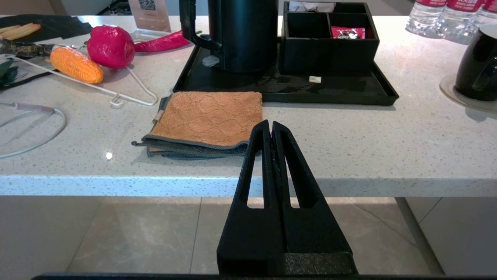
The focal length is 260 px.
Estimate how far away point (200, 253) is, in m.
1.11
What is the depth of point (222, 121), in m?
0.34
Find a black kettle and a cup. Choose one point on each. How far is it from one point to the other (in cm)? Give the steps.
Black kettle: pixel (240, 44), depth ≈ 43.8 cm
Cup: pixel (477, 73), depth ≈ 39.4 cm
Offset in the image plane ≈ 37.4 cm
Depth offset = 43.8 - 39.4 = 4.4 cm
Straight-line distance = sqrt(offset in the image plane^2 + depth offset^2) = sqrt(37.4^2 + 4.4^2) = 37.7 cm
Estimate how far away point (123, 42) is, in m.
0.44
